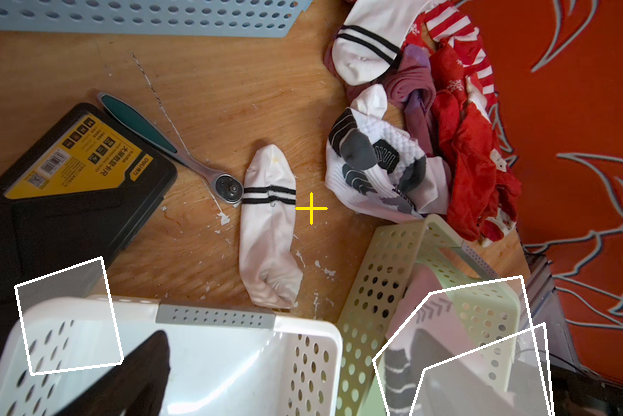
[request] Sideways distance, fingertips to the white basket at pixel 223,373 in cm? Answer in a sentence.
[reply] Taken left-right from the claw, the white basket at pixel 223,373 is located 6.3 cm left.
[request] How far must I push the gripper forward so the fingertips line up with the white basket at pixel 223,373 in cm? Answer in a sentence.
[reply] Along the gripper's pointing direction, the white basket at pixel 223,373 lies ahead of the fingertips by 7.7 cm.
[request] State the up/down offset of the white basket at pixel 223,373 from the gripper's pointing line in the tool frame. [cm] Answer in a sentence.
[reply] In the gripper frame, the vertical correction needed to align with the white basket at pixel 223,373 is 15.5 cm down.
